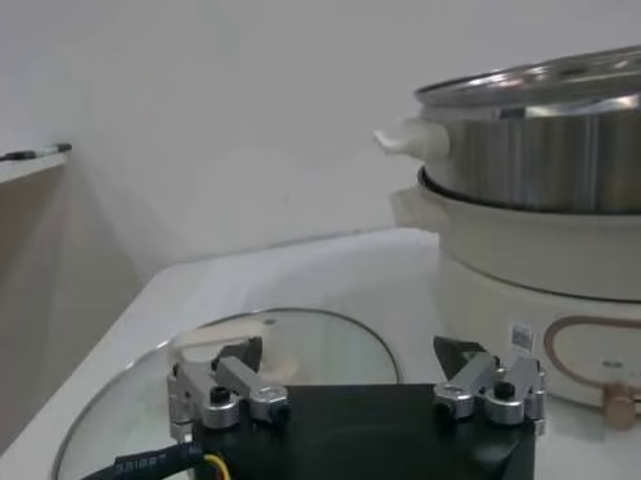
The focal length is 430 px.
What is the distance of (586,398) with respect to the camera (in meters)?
0.281

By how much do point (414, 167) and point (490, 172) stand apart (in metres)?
0.392

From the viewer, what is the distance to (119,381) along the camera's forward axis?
42.2 cm

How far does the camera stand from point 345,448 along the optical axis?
13.7 cm

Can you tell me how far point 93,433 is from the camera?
0.356 metres

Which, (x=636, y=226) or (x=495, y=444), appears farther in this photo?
(x=636, y=226)

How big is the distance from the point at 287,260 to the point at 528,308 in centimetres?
40.3

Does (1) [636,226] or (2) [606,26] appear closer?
(1) [636,226]

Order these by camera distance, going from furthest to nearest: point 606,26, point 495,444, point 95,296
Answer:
point 95,296
point 606,26
point 495,444

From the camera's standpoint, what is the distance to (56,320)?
751mm

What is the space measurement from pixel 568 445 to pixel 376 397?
18.9cm

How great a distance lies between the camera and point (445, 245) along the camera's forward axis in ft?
1.160

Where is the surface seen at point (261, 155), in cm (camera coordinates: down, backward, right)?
(-12.8, -65.6, -8.9)

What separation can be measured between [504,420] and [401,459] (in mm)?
42

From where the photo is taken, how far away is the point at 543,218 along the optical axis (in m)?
0.255

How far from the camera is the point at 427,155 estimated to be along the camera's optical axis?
0.309 metres

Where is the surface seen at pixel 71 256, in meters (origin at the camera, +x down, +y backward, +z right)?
(0.027, -0.712, -0.413)

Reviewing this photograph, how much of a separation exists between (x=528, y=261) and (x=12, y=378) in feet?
2.979

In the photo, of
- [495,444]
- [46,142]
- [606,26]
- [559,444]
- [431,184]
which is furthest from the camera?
[46,142]

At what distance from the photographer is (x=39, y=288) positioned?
0.730 metres

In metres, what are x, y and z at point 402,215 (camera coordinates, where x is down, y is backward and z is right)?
(-0.020, -0.362, 0.070)

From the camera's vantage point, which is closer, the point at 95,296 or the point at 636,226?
the point at 636,226

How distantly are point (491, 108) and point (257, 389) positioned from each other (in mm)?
211
